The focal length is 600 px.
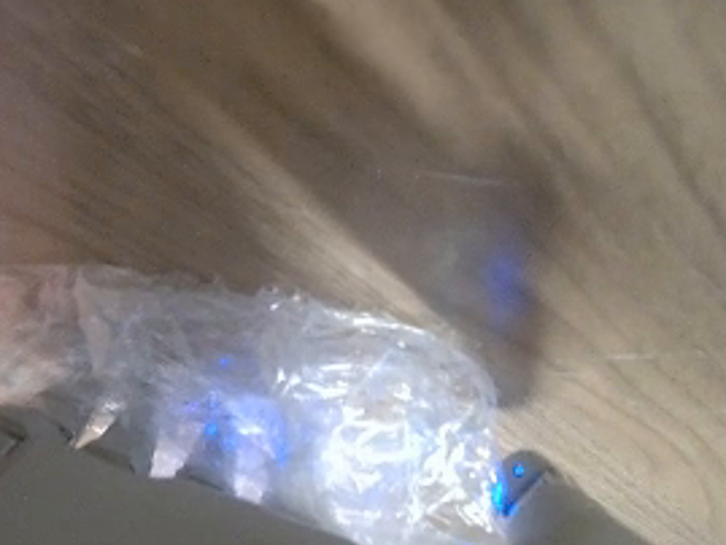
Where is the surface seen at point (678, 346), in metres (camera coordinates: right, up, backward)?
(0.057, -0.014, -0.125)

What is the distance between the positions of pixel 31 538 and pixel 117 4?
5.5cm

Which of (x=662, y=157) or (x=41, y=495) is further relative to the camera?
(x=662, y=157)

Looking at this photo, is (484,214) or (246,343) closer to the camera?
(484,214)

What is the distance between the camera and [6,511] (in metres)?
0.056

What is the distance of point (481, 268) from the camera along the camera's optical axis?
0.351 feet

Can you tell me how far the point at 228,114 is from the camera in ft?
0.260

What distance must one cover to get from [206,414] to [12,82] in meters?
0.063

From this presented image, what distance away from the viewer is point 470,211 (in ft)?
0.307

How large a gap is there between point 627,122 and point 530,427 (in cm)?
11.2

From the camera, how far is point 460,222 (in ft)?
0.316

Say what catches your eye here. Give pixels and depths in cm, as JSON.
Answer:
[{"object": "wrap", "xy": [244, 395], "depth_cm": 11.7}, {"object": "worktop", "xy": [597, 74], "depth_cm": 7.2}]

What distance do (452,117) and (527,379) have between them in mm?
75

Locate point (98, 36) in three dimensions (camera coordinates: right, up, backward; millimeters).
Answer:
(-32, 26, -70)

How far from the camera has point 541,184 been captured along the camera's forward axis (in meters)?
0.088

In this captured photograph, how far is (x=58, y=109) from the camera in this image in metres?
0.080

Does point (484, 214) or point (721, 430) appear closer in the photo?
point (484, 214)

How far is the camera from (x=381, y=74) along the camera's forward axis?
0.073 m
